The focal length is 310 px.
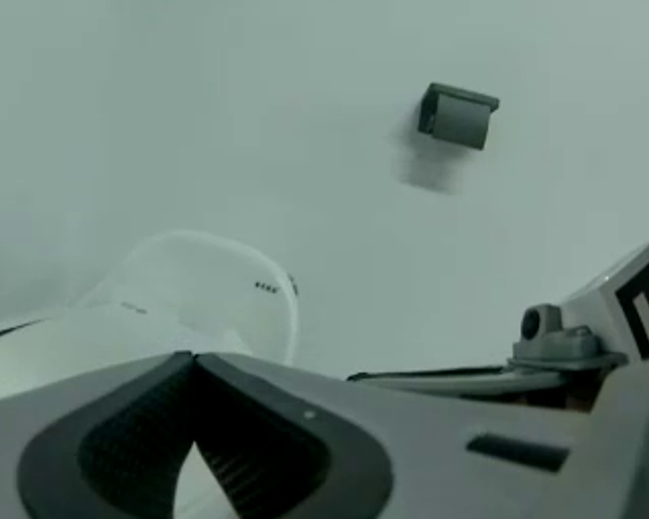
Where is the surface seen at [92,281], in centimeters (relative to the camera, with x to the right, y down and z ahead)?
(-84.1, 11.7, 92.9)

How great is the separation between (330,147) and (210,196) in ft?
1.270

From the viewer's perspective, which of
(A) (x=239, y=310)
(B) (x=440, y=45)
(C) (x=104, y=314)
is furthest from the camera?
(B) (x=440, y=45)

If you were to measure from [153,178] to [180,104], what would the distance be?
271mm

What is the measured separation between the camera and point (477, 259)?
0.874 m

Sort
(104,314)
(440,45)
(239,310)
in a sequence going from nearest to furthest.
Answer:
1. (104,314)
2. (239,310)
3. (440,45)

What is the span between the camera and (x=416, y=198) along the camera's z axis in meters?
0.862

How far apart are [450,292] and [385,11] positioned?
0.821 meters

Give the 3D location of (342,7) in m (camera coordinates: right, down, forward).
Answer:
(0.120, -0.758, 0.803)

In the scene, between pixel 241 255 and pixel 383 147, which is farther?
pixel 383 147

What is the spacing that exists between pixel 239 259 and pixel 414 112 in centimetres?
62.9

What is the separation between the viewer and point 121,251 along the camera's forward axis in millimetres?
913

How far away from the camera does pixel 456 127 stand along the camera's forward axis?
2.446 ft

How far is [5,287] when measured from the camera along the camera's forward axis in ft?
2.055

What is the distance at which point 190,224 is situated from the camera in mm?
893

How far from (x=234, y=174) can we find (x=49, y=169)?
0.627 metres

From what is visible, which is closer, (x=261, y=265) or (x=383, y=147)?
(x=261, y=265)

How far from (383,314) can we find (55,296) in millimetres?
1137

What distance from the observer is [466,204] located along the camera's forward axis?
2.820 feet

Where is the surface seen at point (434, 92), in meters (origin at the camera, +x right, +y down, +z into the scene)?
(0.299, -0.396, 0.741)

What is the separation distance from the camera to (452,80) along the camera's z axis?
82.2 cm

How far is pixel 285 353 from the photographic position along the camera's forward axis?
1.751 ft

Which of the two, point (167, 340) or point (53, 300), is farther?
point (53, 300)
